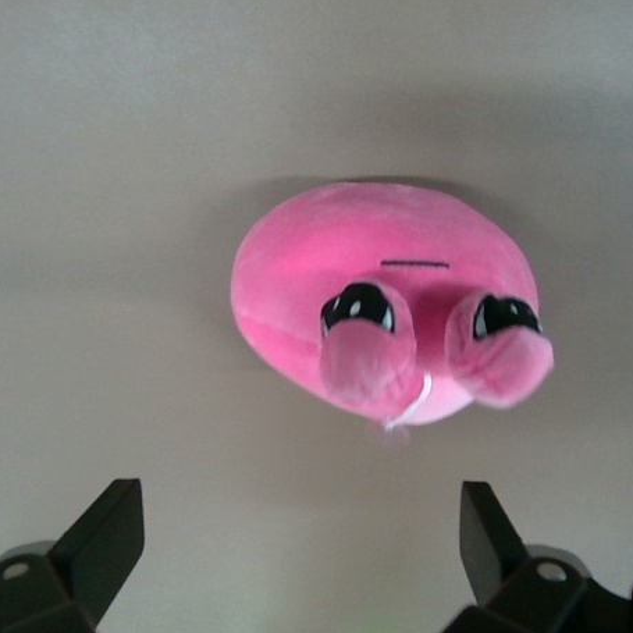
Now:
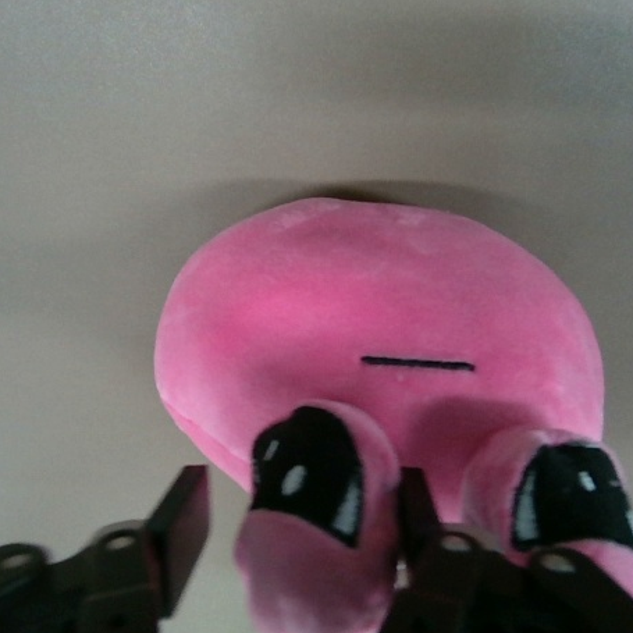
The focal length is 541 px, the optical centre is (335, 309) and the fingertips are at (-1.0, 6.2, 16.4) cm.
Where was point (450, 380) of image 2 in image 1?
[435, 272]
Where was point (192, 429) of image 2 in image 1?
[265, 333]
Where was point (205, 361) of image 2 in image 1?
[277, 278]
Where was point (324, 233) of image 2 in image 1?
[350, 196]
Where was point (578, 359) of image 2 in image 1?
[514, 270]
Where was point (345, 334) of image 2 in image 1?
[370, 249]
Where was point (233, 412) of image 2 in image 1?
[299, 306]
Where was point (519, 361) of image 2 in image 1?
[476, 263]
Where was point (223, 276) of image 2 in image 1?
[286, 226]
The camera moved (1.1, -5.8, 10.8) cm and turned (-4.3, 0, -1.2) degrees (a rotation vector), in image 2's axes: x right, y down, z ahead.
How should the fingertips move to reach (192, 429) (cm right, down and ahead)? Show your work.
In image 1: (265, 333)
Lens distortion: small
Without the rotation = (265, 333) rotated by (4.3, 0, 1.2) degrees = (265, 291)
Disparity in y = 291 - 429 = -138 px
Pixels from centre = 291 - 309 = -18 px
Depth = (focal length * move down - pixels from centre * move ahead) / disparity = (541 * (-5.8) - (-18) * 10.8) / (-138) = (-3137.8 - (-194.4)) / (-138) = -2943.4 / (-138) = 21.3 cm
Right of the camera = (x - centre x) * depth / focal length = (192 - 335) * 21.3 / 541 = -5.6 cm
Down from the camera = (y - centre y) * depth / focal length = (429 - 309) * 21.3 / 541 = 4.7 cm
Offset = (right, down, depth) - fingertips = (-5.6, 4.7, 21.3) - (-1.0, 6.2, 16.4) = (-4.6, -1.5, 4.9) cm
Between the fingers? no
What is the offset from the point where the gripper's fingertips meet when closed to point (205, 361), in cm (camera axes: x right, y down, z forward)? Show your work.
In image 1: (277, 278)
Lens distortion: small
Without the rotation = (277, 278) rotated by (4.3, 0, 1.2) degrees = (278, 236)
Disparity in y = 236 - 361 = -125 px
Pixels from centre = 236 - 309 = -73 px
Depth = (focal length * move down - pixels from centre * move ahead) / disparity = (541 * (-5.8) - (-73) * 10.8) / (-125) = (-3137.8 - (-788.4)) / (-125) = -2349.4 / (-125) = 18.8 cm
Right of the camera = (x - centre x) * depth / focal length = (205 - 335) * 18.8 / 541 = -4.5 cm
Down from the camera = (y - centre y) * depth / focal length = (361 - 309) * 18.8 / 541 = 1.8 cm
Offset = (right, down, depth) - fingertips = (-4.5, 1.8, 18.8) - (-1.0, 6.2, 16.4) = (-3.5, -4.4, 2.4) cm
Between the fingers? no
